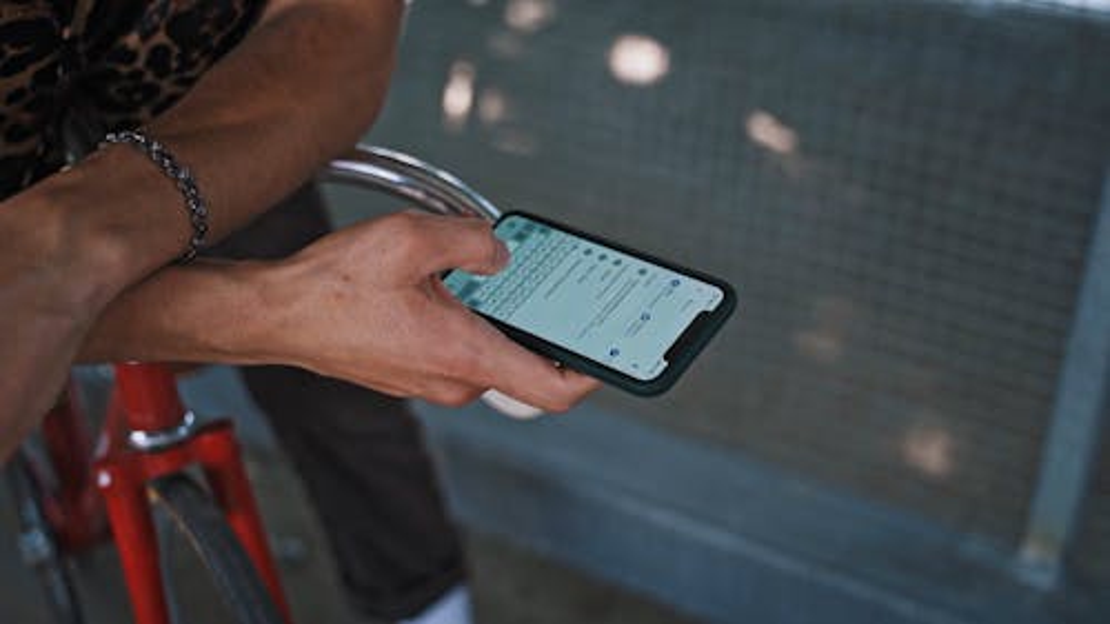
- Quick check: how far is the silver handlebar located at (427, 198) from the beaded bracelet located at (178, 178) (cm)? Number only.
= 13.6
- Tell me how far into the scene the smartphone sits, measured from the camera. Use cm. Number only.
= 94.3
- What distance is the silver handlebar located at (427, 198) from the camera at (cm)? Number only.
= 98.8
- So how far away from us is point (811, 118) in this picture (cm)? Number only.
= 147.8
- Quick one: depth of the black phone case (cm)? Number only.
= 92.2
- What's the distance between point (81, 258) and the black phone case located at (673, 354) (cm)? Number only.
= 26.2
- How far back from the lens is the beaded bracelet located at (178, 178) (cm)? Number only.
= 89.8
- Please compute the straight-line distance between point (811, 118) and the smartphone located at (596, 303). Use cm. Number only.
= 57.6
